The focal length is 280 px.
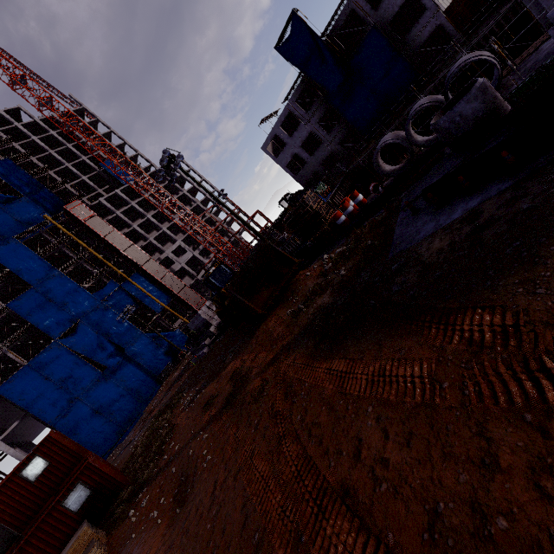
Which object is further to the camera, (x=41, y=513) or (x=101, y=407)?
(x=101, y=407)

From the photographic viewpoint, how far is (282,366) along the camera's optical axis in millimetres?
8695

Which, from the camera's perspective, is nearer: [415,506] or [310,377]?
[415,506]

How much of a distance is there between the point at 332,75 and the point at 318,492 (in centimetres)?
3842

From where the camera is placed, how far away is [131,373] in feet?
140

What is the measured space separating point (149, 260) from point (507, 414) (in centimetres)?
5486

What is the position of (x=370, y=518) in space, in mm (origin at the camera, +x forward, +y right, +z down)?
(3326, 1128, 2895)

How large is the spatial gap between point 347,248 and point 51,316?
154ft

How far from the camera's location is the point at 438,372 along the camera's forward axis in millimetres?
3955

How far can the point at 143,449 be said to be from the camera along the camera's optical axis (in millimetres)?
17750

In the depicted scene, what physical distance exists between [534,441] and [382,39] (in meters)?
37.3

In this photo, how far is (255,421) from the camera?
25.2ft

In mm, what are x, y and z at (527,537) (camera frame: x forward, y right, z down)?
(2168, 1961, 2043)

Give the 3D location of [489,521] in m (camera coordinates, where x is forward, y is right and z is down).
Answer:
(2.43, 1.87, 2.15)

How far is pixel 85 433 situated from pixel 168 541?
40.3 metres

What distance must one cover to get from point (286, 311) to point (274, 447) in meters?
7.17

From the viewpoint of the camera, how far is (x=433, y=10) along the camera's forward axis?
2680cm

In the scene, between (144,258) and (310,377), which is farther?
(144,258)

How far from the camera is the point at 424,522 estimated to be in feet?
9.41

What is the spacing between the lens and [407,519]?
9.90ft

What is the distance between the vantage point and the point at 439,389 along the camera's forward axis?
12.4 feet

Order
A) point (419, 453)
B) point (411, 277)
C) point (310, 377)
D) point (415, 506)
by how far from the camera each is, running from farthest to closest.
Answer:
point (310, 377) > point (411, 277) > point (419, 453) > point (415, 506)

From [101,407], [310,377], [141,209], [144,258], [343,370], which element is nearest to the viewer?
[343,370]
